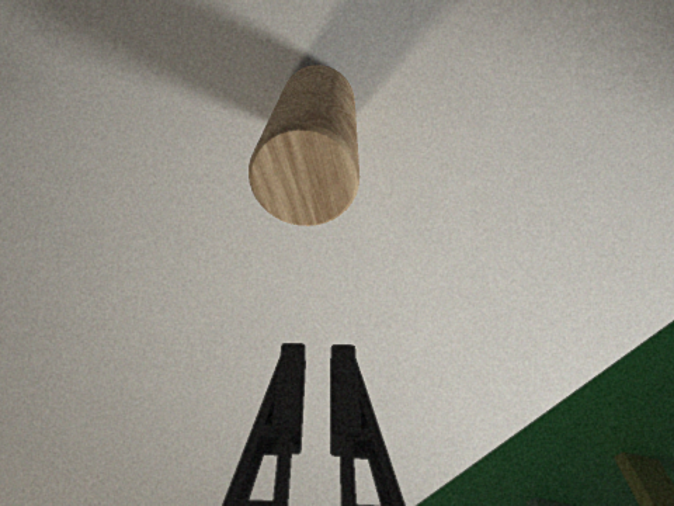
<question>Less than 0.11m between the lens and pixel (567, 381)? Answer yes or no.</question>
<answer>No.</answer>
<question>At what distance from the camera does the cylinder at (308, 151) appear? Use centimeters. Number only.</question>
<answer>9.6</answer>
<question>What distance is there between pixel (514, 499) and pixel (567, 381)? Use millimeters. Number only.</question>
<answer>2521</answer>
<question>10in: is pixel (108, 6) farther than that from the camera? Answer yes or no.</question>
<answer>No.</answer>
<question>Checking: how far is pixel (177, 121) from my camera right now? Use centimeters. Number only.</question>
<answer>15.9</answer>
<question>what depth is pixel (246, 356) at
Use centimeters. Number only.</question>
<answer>26.3</answer>
